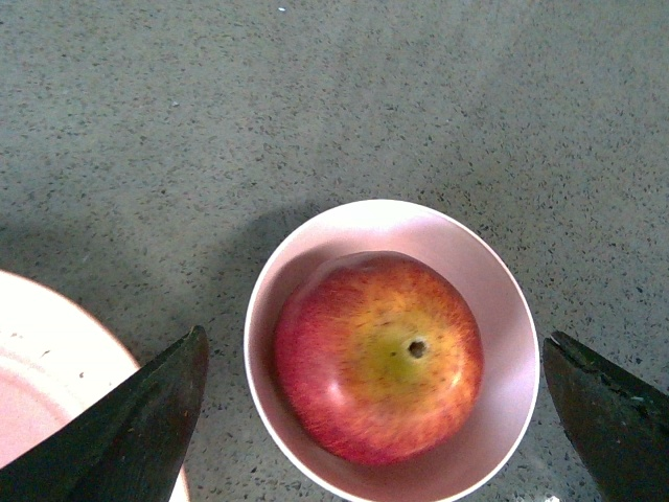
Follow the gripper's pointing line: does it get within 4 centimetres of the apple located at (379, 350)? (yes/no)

yes

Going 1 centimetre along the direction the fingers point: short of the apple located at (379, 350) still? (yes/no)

yes

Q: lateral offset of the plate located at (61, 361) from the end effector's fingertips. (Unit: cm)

It's 12.2 centimetres to the left.

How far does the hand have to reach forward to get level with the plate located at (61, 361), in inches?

Around 2.0 inches forward.

